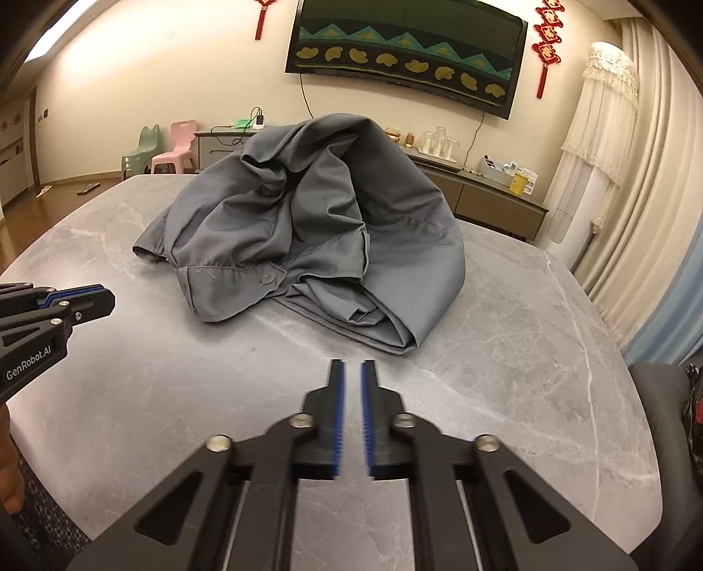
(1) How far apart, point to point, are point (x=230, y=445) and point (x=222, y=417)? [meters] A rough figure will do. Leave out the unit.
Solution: 0.14
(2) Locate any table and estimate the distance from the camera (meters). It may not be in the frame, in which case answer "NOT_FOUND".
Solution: (x=527, y=352), 0.28 m
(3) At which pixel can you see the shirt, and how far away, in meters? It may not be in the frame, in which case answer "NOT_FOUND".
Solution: (x=317, y=220), 0.29 m
